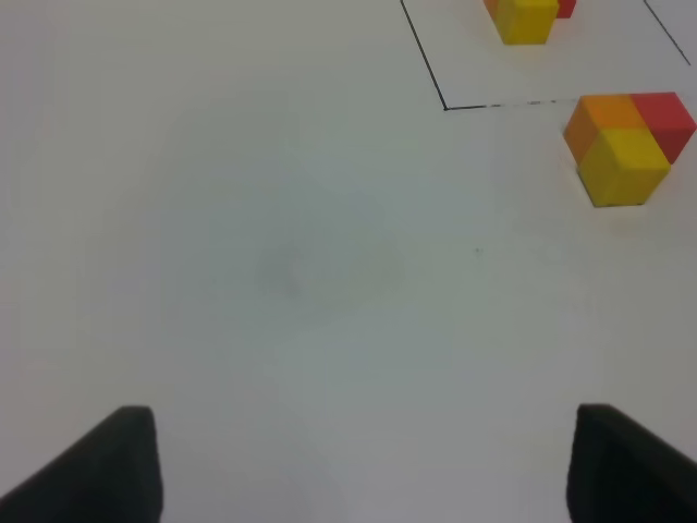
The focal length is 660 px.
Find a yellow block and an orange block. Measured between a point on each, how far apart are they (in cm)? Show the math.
Yellow block: at (625, 166), depth ≈ 45.7 cm
Orange block: at (599, 111), depth ≈ 49.4 cm
Offset across the image ≈ 4.6 cm
Depth offset = 49.4 - 45.7 = 3.7 cm
Straight-line distance = √(offset across the image² + depth offset²) = √(4.6² + 3.7²) = 5.9 cm
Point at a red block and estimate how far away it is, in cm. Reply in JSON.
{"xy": [664, 113], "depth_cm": 49.3}
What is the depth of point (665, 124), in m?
0.48
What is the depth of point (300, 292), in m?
0.42
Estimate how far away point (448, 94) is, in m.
0.55
